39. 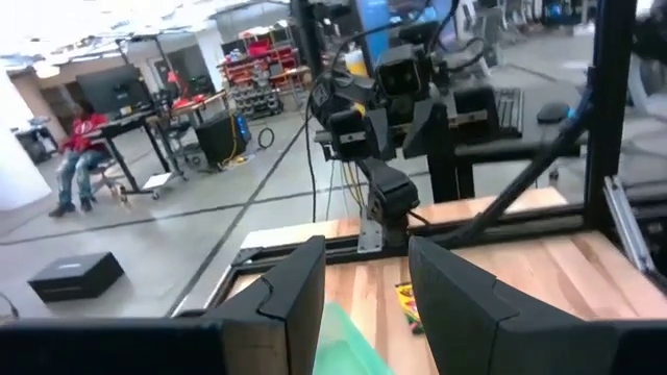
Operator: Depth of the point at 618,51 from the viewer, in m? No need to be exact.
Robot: About 0.5 m
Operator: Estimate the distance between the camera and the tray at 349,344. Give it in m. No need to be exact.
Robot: About 0.5 m
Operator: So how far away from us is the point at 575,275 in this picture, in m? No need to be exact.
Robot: About 0.5 m
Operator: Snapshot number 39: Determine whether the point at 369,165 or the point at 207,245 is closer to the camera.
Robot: The point at 369,165
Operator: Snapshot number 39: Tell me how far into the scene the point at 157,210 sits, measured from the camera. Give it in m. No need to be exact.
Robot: About 3.6 m
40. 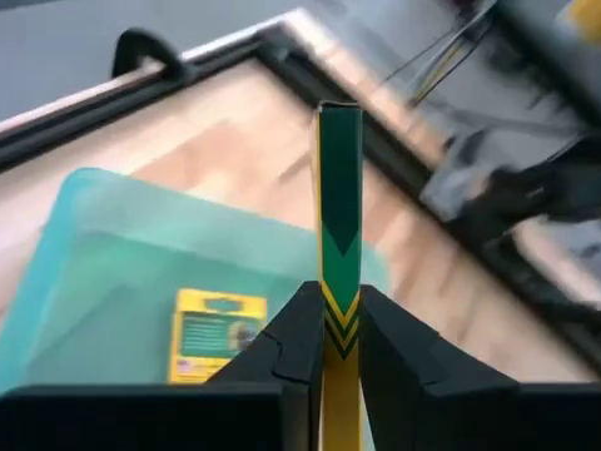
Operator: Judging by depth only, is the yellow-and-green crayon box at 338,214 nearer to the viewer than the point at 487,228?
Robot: Yes
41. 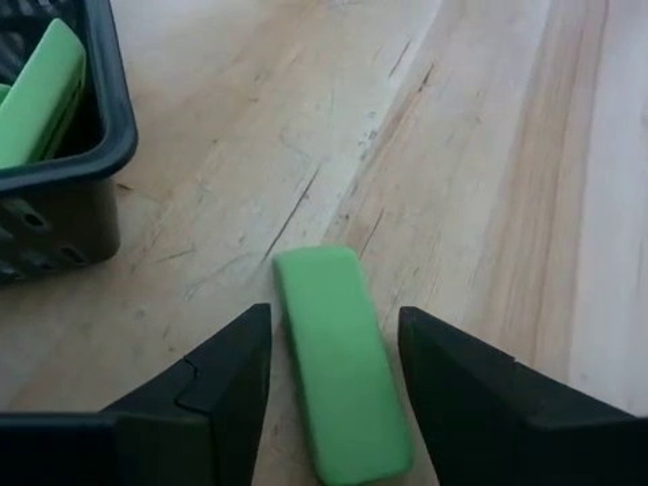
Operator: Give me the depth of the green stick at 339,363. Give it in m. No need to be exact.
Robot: About 0.1 m
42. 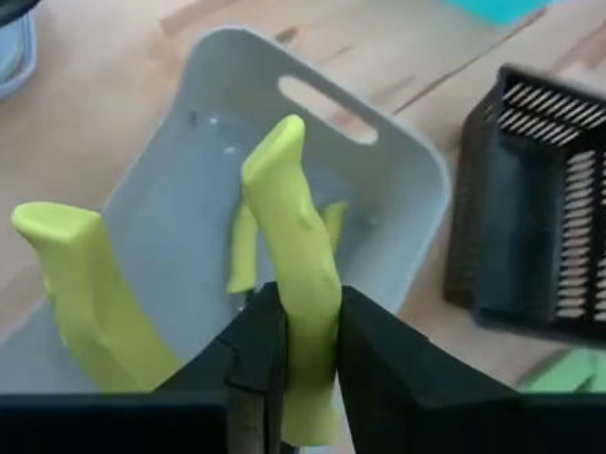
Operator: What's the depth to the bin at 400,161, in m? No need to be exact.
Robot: About 0.2 m
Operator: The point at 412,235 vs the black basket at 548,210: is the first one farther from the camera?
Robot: No
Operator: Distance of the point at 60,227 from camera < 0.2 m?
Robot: Yes
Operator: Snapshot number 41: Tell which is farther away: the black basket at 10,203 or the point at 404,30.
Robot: The point at 404,30
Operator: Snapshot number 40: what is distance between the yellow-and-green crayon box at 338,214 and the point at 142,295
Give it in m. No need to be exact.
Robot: About 0.3 m
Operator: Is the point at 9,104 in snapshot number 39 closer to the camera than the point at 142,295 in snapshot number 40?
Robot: No
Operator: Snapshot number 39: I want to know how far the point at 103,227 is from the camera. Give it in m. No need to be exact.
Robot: About 3.5 m
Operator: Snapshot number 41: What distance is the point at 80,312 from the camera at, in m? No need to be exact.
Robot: About 0.1 m
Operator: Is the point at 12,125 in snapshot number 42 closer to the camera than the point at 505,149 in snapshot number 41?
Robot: No
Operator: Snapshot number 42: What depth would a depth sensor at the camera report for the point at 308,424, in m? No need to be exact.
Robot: About 0.1 m
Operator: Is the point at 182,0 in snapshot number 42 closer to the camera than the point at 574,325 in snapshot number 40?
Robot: Yes
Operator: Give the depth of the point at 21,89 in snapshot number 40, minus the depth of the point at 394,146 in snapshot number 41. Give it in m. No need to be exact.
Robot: 1.1 m
